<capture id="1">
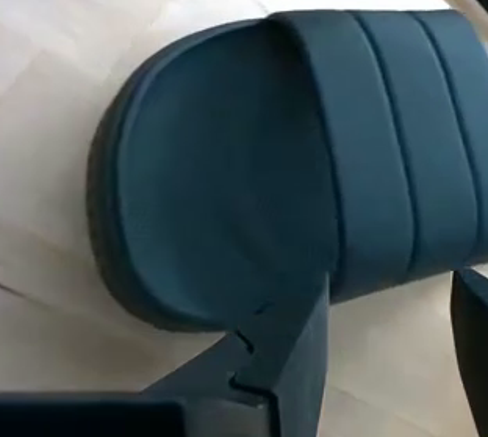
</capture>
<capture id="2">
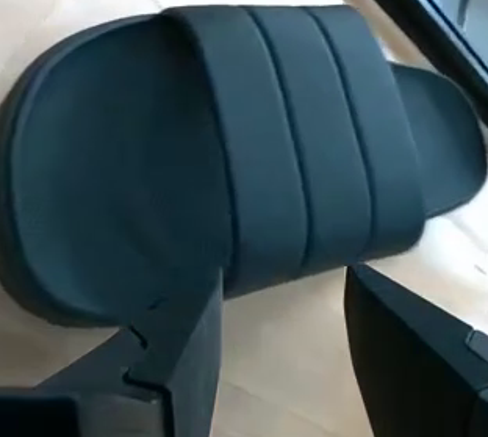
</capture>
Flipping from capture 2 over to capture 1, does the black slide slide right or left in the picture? right
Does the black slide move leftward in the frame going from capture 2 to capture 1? no
